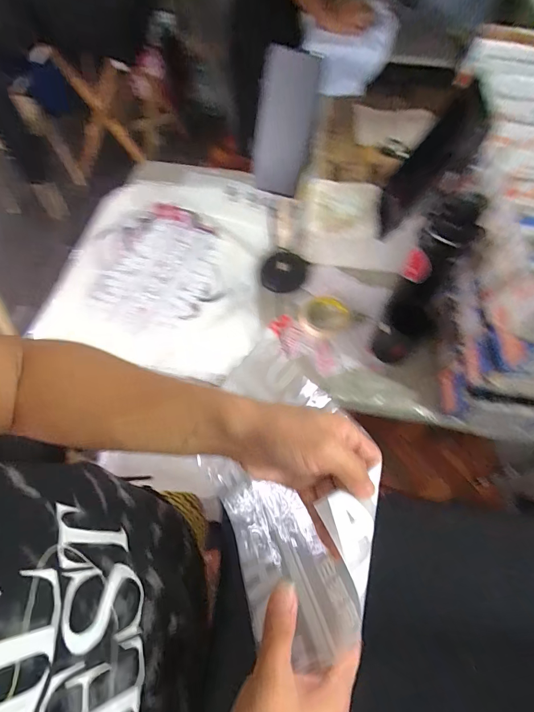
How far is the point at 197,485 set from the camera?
2.803 ft

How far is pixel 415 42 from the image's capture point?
1151 millimetres

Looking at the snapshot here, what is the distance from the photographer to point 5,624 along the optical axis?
0.523 ft

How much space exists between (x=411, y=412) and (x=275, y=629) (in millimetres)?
477

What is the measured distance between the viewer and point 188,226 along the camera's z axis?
32.73 inches

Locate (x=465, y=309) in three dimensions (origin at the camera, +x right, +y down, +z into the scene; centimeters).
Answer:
(33.0, -7.8, 58.6)

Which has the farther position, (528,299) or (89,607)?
(528,299)

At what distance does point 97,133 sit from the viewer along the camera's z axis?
6.691 ft

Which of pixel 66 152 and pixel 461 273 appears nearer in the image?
pixel 461 273

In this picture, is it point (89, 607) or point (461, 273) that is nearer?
point (89, 607)

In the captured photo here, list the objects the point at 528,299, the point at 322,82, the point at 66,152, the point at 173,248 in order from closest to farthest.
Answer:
1. the point at 528,299
2. the point at 173,248
3. the point at 322,82
4. the point at 66,152

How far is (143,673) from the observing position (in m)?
0.248

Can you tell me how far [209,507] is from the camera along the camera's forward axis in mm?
845

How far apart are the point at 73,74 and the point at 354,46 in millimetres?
1446

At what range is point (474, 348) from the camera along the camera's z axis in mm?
552

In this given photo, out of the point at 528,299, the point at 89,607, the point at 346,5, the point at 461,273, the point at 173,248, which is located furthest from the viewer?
the point at 346,5

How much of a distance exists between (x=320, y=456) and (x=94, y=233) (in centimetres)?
84.3

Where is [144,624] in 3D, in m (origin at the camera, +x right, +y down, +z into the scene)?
(-0.091, 0.201, 0.264)

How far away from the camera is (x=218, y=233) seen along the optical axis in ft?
2.727

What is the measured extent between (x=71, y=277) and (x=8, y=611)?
2.365ft

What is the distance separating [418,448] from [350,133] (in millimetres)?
1281

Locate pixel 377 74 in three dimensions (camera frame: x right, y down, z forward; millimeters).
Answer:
(373, -951, 1194)

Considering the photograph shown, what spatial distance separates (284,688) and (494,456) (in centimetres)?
137.2
